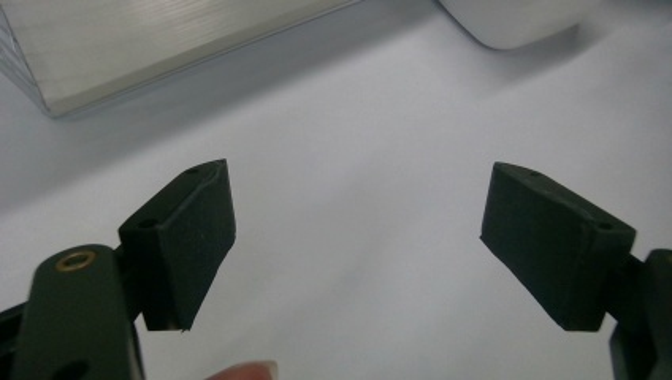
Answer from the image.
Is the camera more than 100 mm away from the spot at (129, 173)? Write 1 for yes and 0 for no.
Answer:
1
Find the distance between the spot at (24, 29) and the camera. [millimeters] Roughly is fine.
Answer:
About 218 mm.
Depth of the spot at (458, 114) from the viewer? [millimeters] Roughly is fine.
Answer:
238 mm, roughly.
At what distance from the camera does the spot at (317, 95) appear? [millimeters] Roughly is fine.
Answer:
Estimated at 234 mm.
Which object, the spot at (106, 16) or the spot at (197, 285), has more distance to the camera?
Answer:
The spot at (106, 16) is farther.
